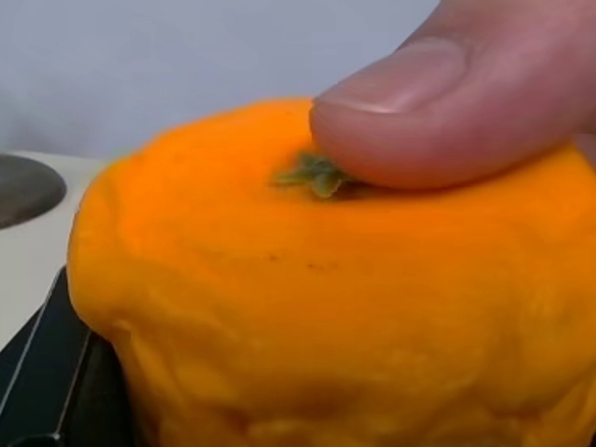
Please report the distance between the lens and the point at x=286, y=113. 7.7 cm
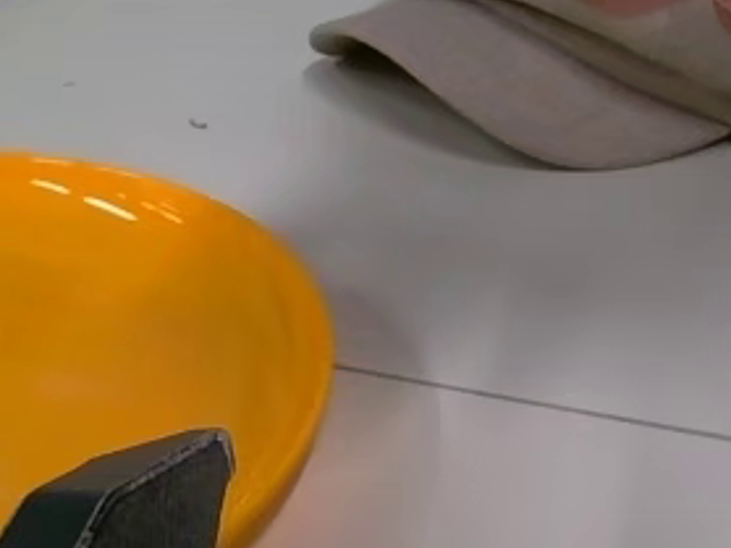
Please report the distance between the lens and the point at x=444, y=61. 42.3 cm
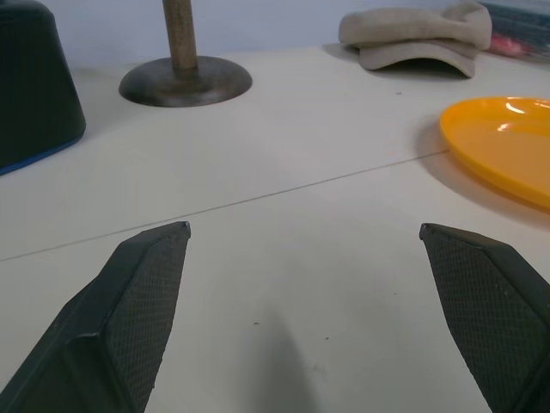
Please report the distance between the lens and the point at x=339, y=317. 16.3 cm
